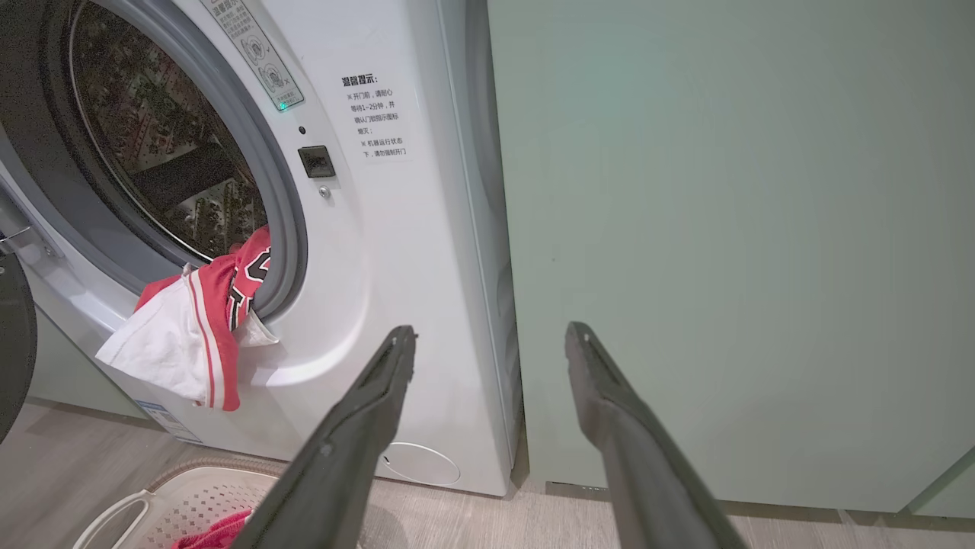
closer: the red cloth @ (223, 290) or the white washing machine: red cloth
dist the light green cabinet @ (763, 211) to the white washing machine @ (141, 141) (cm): 72.7
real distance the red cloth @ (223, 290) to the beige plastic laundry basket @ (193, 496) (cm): 30.9
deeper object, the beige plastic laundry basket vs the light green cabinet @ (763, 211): beige plastic laundry basket
